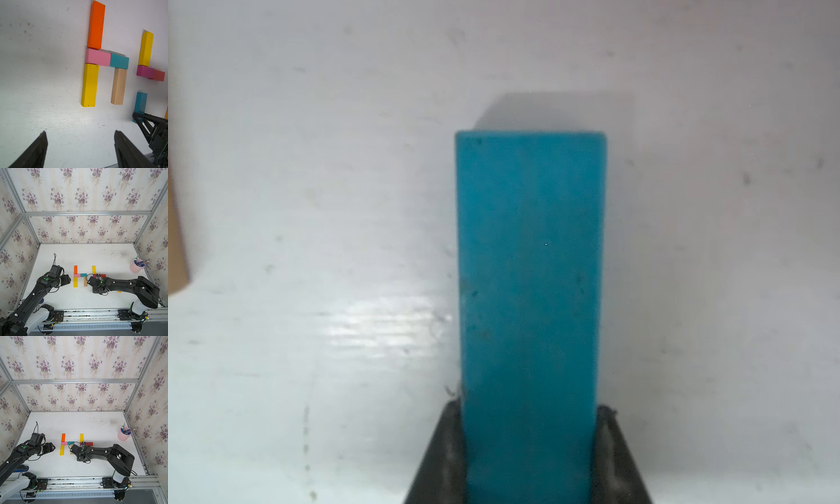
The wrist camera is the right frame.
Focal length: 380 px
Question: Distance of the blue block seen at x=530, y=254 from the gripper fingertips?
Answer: 4.7cm

